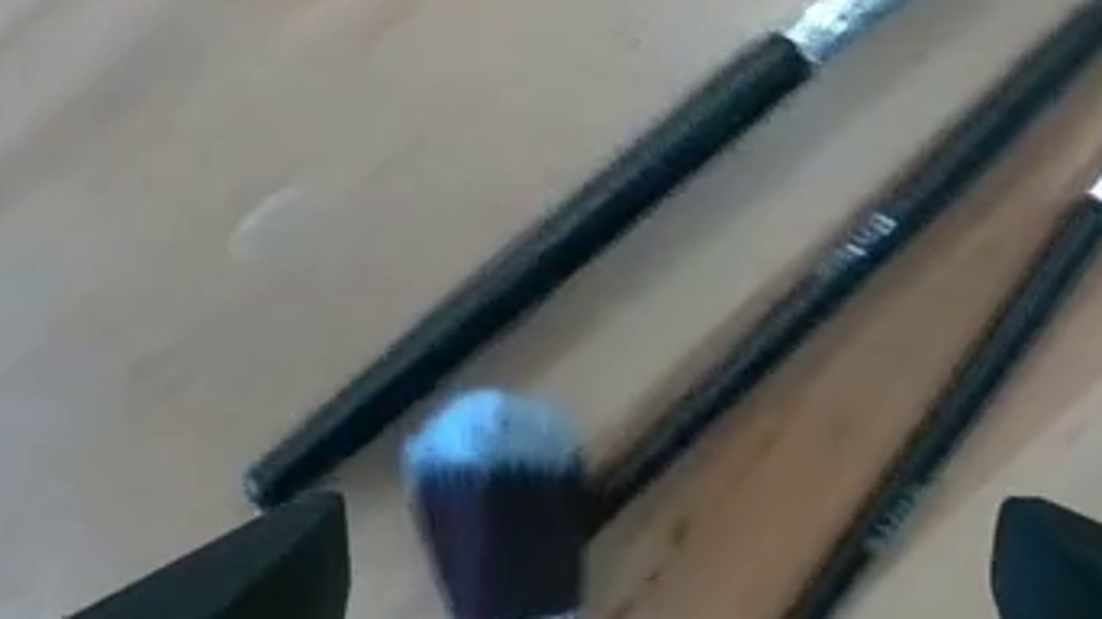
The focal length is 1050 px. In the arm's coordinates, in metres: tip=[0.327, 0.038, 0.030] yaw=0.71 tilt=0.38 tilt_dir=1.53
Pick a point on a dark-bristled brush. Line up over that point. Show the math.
Dark-bristled brush: pixel (504, 523)
Spot straight below the gripper: (628, 509)
Gap right in the image ≈ -0.018 m
Gap up in the image ≈ 0.001 m
Image right, in the arm's axes = (cos(yaw), sin(yaw)) = (cos(0.71), sin(0.71)) = (0.758, 0.652)
Image up, in the arm's axes = (-sin(yaw), cos(yaw)) = (-0.652, 0.758)
Move = gap right × image right + gap up × image up = -0.018 × (0.758, 0.652) + 0.001 × (-0.652, 0.758) = (-0.014, -0.011) m
New position = tip + move = (0.327, 0.038) + (-0.014, -0.011) = (0.313, 0.027) m
Length of the move = √((-0.014)² + (-0.011)²) = 0.018 m
Lined up to begin with (within 0.02 m)? 0.018 < 0.02, so yes
